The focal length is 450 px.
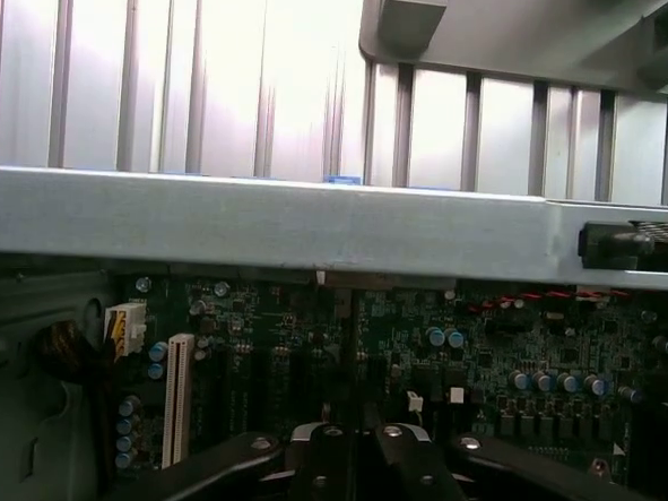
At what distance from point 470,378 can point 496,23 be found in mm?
199

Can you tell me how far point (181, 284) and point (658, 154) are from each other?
0.919 ft

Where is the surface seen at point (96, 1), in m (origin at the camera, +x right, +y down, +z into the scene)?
(-0.136, -0.143, 0.252)

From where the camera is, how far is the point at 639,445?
237 mm

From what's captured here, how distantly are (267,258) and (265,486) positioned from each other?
0.049 metres

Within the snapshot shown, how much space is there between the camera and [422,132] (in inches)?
10.07

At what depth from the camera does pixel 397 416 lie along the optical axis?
0.233 meters

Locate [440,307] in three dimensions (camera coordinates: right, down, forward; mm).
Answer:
(56, 30, 237)

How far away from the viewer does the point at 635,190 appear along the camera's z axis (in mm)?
258

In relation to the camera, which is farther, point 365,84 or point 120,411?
point 365,84

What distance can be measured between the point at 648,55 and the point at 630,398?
7.47 inches

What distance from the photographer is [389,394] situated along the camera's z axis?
23.5 cm

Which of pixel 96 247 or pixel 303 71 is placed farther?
pixel 303 71

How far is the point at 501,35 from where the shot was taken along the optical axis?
0.254m

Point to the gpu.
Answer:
(352, 372)

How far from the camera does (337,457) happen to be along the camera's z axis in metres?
0.094

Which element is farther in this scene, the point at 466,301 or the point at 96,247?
the point at 466,301

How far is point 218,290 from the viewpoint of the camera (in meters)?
0.233
